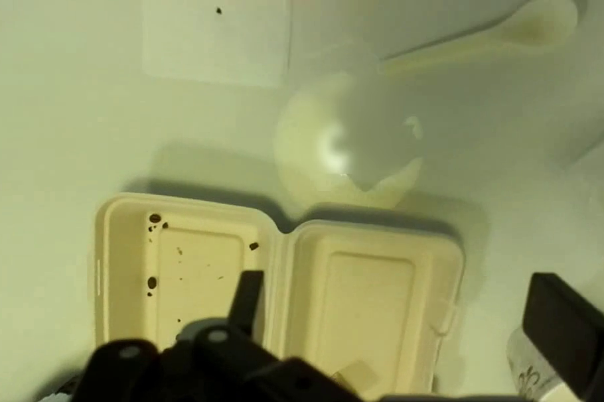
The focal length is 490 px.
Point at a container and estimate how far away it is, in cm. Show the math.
Pixel: (360, 277)
Endpoints: (95, 273), (450, 323)
Span in pixels = sqrt((450 - 95)^2 + (323 - 273)^2) = 359 px
Real span ≈ 30.7 cm
Depth = focal length * real span / span in pixels = 490 * 30.7 / 359 = 41.9 cm
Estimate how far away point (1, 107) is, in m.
0.444
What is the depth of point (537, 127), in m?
0.385
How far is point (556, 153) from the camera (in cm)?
38.9
